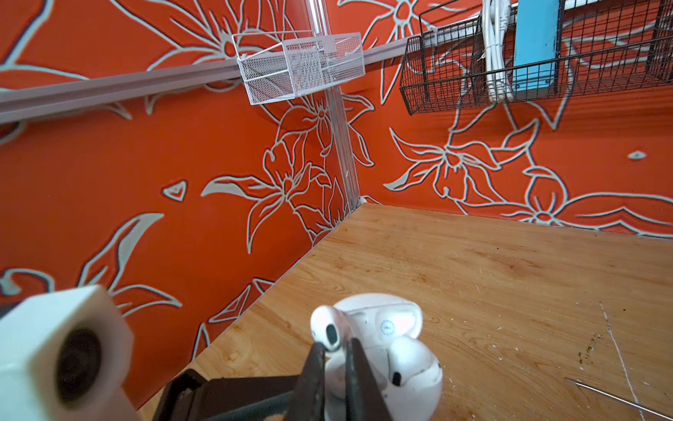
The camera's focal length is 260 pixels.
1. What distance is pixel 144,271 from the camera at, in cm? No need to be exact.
45 cm.
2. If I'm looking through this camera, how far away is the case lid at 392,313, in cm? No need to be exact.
12 cm.
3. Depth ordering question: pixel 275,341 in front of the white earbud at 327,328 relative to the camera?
No.
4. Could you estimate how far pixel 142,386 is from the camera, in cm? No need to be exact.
46 cm.
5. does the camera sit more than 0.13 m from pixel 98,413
No.
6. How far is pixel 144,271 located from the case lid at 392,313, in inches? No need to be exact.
19 in.
